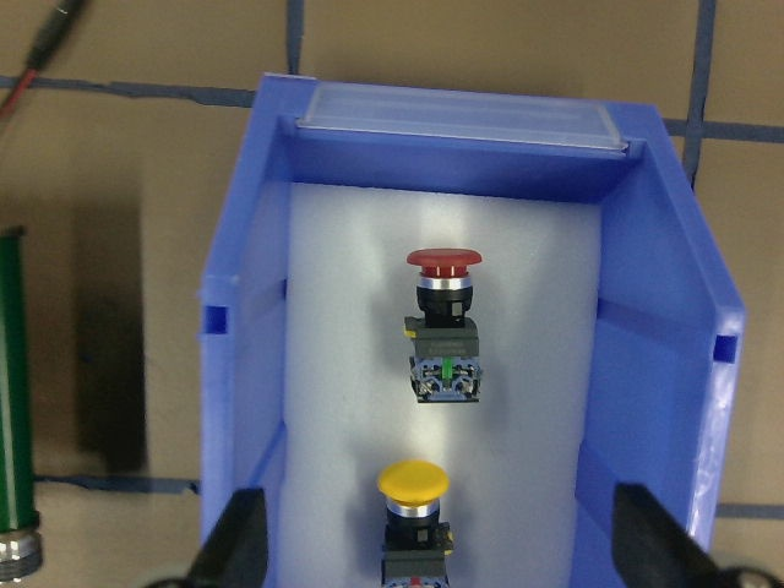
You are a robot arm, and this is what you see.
[request] What's the depth of the red button seen at [436, 262] in this frame? Answer in inches. Leave out the unit.
[reply] 10.9
[request] Which way and how far, horizontally and vertically, to line the fingers up with the red button seen at [436, 262]? Answer in inches.
[reply] 0.3 right, 2.3 up
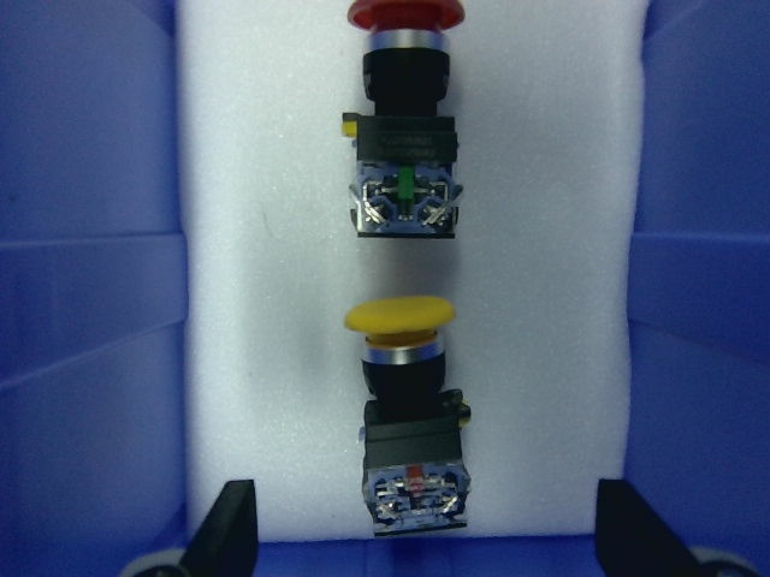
[request] What's the depth of the white foam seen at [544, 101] in this frame? Answer in inches. Leave out the unit.
[reply] 8.2
[request] Which way and how far, horizontally and vertically, to line the fingers up with the white foam? Answer in inches.
[reply] 1.8 right, 4.8 up
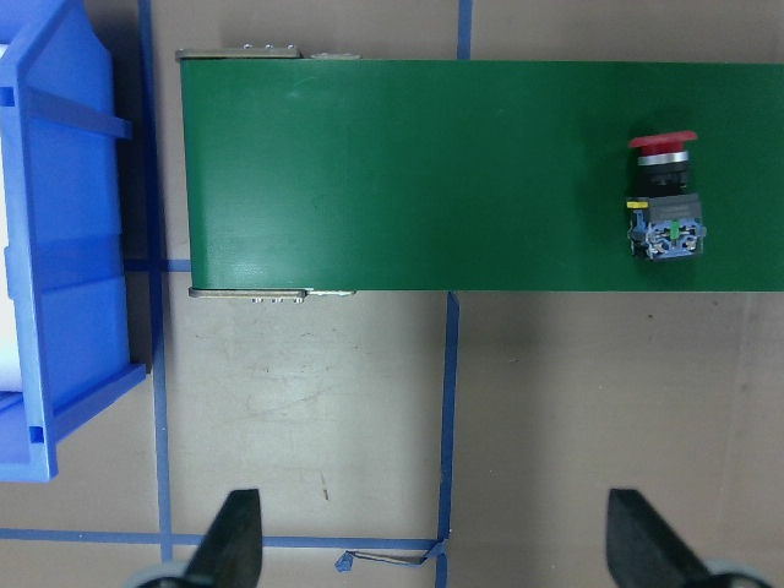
[request] What's the depth of the white foam seen at [6, 380] in this frame? Answer in inches. Leave out the unit.
[reply] 17.3
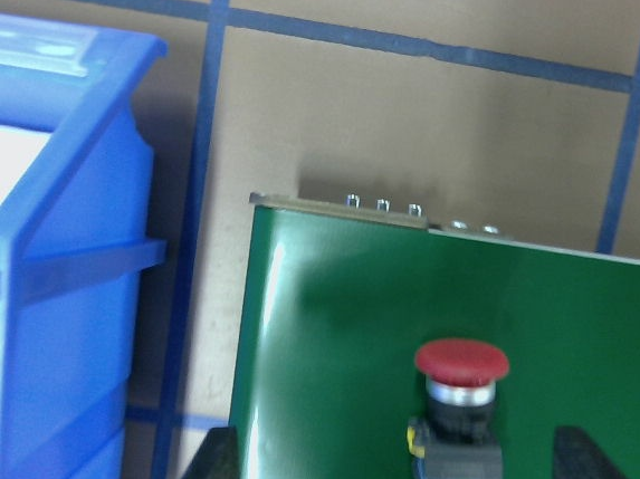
[request] What's the depth of the white foam in this frame? Answer in inches. Leave out the unit.
[reply] 10.6
